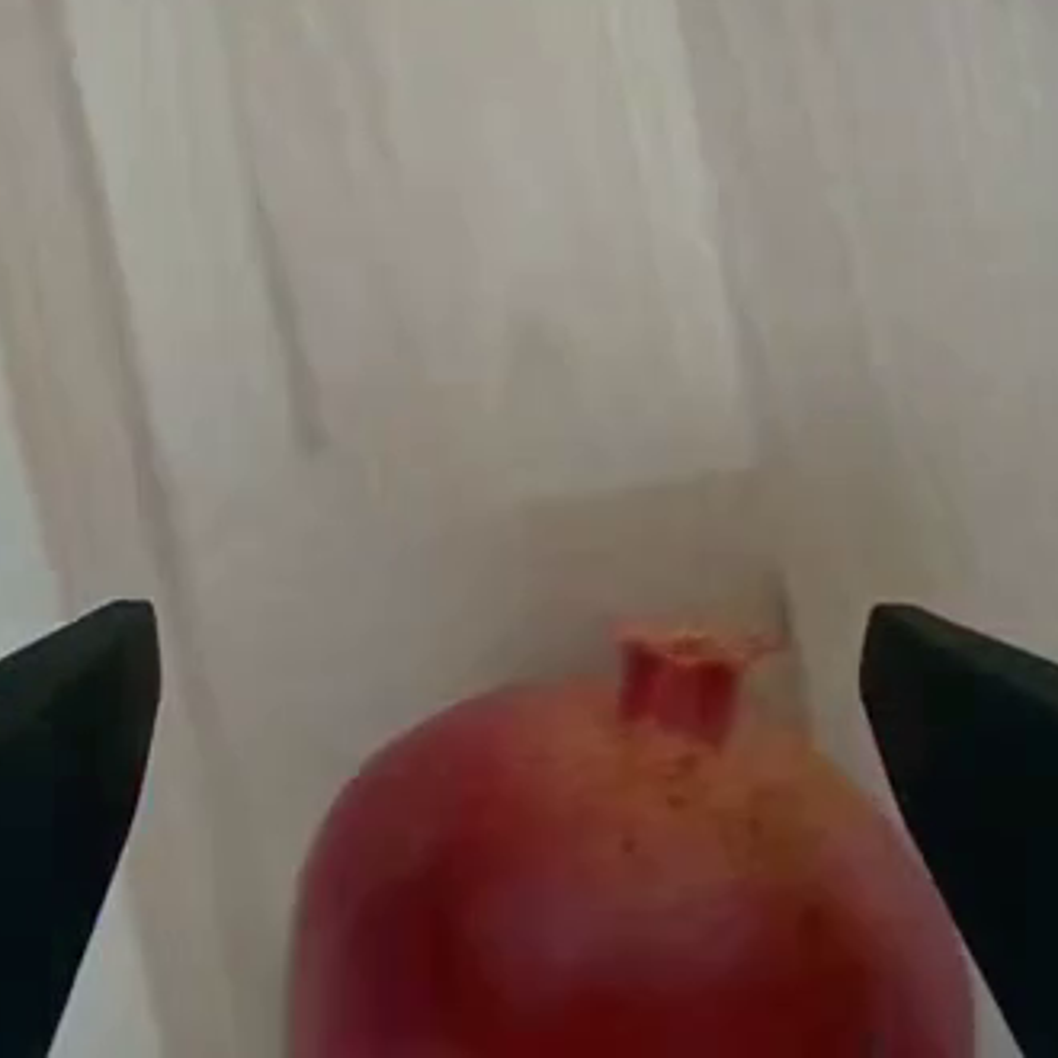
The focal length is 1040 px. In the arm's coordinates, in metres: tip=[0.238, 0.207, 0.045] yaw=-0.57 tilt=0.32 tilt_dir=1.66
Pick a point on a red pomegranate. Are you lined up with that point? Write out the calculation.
Red pomegranate: at (613, 880)
Where the gripper would land: (552, 564)
Gap right in the image ≈ 0.010 m
Gap up in the image ≈ -0.020 m
Image right, in the arm's axes = (cos(yaw), sin(yaw)) = (cos(-0.57), sin(-0.57)) = (0.842, -0.540)
Image up, in the arm's axes = (-sin(yaw), cos(yaw)) = (0.540, 0.842)
Move = gap right × image right + gap up × image up = 0.010 × (0.842, -0.540) + (-0.020) × (0.540, 0.842) = (-0.002, -0.022) m
Target = tip + move = (0.238, 0.207) + (-0.002, -0.022) = (0.236, 0.185) m
Length of the move = √((-0.002)² + (-0.022)²) = 0.022 m
Lined up (within 0.02 m)? 0.022 ≥ 0.02, so no
